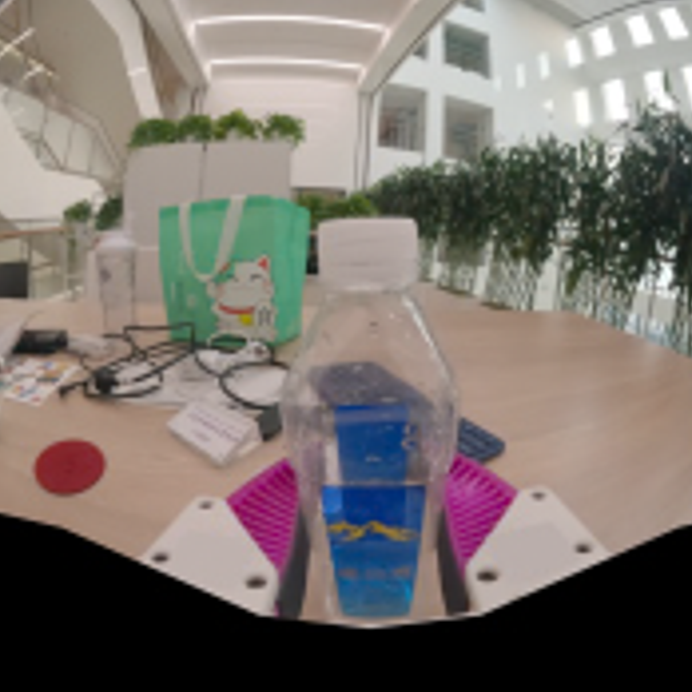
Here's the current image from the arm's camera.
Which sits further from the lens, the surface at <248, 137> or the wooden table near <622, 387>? That would be the surface at <248, 137>.
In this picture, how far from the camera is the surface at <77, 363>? Maybe 445 millimeters.
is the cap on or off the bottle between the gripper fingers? on
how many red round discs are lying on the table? There is one red round disc on the table.
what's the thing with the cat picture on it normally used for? carrying items
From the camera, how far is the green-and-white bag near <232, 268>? It's 547 millimeters away.
